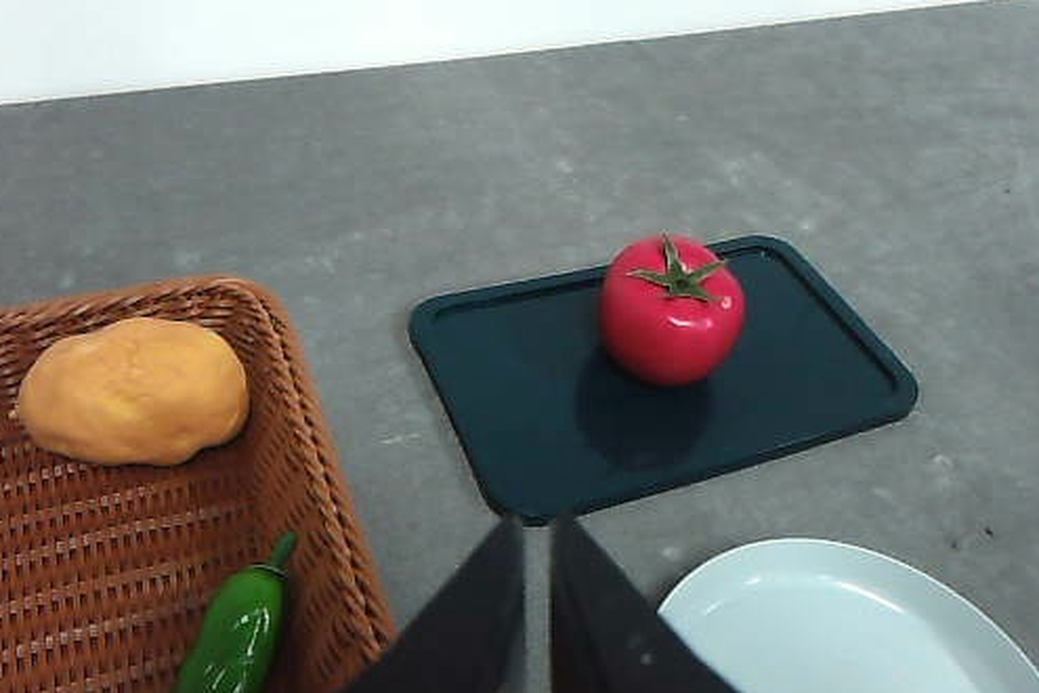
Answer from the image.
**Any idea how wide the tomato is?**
0.081 m.

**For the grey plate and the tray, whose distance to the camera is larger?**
The tray.

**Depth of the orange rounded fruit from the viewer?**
0.405 m.

